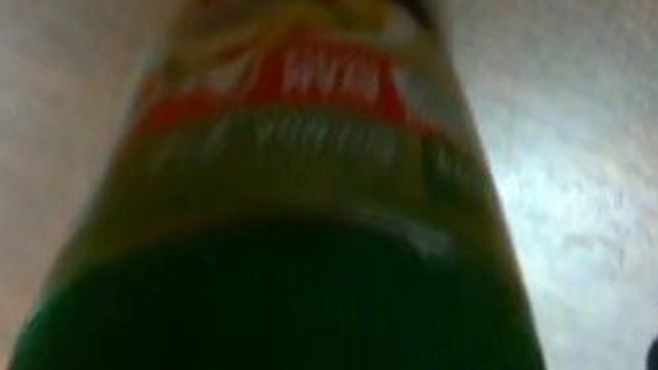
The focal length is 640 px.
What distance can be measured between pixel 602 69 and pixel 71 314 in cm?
10.8

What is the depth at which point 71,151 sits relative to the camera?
14.2 centimetres

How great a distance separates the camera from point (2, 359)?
19.9 cm

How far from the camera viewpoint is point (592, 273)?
6.78 inches

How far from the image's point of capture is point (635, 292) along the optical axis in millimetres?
178

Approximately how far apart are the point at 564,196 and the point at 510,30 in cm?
5.0

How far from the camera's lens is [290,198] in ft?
0.222

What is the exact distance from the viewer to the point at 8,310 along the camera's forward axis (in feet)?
0.599

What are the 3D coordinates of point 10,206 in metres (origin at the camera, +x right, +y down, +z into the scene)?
(-0.076, 0.005, 0.154)

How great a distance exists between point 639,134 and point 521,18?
1.68 inches

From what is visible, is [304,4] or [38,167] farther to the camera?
[38,167]

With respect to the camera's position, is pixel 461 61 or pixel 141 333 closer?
pixel 141 333

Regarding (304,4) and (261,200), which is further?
(304,4)

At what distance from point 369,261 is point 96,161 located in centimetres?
9.7

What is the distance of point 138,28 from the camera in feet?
0.395

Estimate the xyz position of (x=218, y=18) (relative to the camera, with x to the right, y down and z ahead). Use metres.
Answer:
(-0.018, -0.027, 0.100)

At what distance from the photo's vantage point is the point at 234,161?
73 mm

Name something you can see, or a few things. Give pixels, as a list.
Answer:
- green-lidded jar (292,161)
